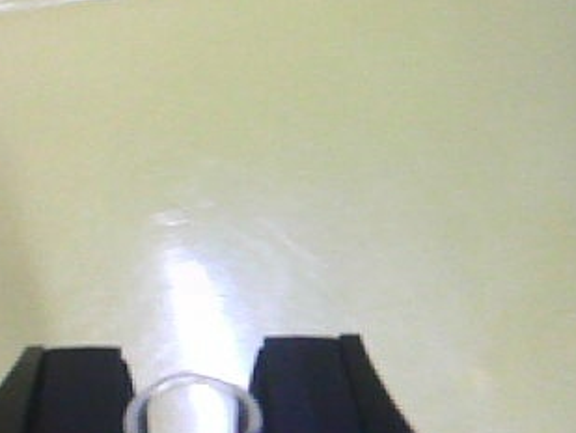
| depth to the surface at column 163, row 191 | 20.6 centimetres |
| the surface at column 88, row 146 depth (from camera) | 20.0 centimetres |
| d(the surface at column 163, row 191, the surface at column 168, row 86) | 2.4 centimetres |
